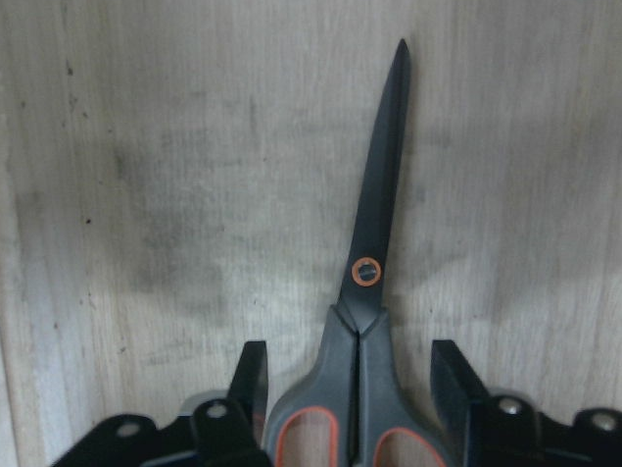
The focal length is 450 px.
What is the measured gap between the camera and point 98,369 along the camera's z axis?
0.17 meters

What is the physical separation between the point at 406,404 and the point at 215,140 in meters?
0.12

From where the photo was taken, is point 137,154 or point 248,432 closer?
point 248,432

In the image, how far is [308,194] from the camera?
0.17 metres

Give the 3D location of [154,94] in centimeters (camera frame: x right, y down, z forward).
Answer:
(-5.5, -4.8, 15.9)

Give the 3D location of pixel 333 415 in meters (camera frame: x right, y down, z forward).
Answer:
(0.008, 0.064, 0.161)

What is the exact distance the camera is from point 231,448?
92 millimetres

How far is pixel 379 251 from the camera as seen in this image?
0.516 feet

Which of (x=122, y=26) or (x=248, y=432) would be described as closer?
(x=248, y=432)

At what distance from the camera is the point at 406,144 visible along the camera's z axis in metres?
0.16

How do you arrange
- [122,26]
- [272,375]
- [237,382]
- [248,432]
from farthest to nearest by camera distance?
[272,375], [122,26], [237,382], [248,432]

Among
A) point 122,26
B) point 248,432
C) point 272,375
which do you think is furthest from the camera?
point 272,375

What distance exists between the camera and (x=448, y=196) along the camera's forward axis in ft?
0.55

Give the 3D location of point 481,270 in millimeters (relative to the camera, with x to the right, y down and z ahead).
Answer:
(65, 14, 173)

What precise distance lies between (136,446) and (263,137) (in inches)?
4.14

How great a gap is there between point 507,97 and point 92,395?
0.612 feet

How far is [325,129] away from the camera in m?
0.16

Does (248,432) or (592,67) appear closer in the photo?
(248,432)

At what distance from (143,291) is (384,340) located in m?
0.09

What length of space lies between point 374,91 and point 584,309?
118 millimetres

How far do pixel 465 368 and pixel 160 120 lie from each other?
5.11 inches

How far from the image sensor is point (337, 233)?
169 millimetres

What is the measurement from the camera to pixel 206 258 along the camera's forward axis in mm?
168
